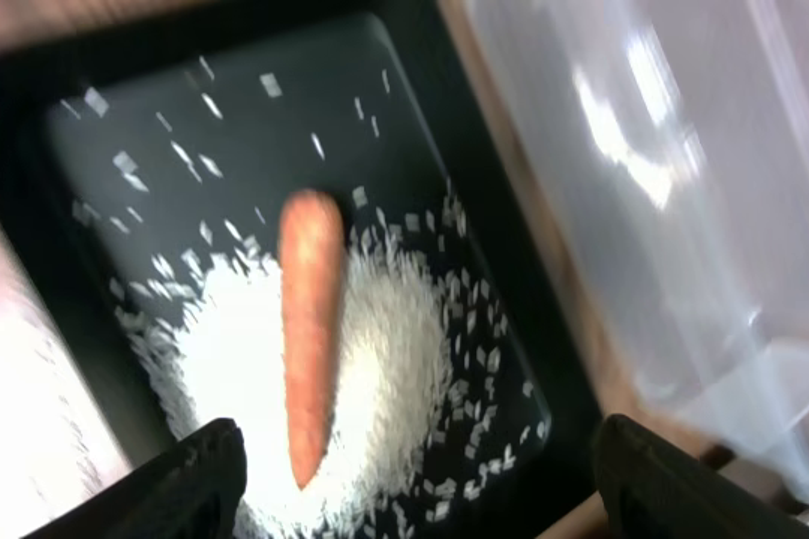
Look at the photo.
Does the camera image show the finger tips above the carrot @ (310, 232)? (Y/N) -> N.
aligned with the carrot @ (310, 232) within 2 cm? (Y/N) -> N
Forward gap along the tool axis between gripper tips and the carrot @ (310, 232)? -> About 11.8 cm.
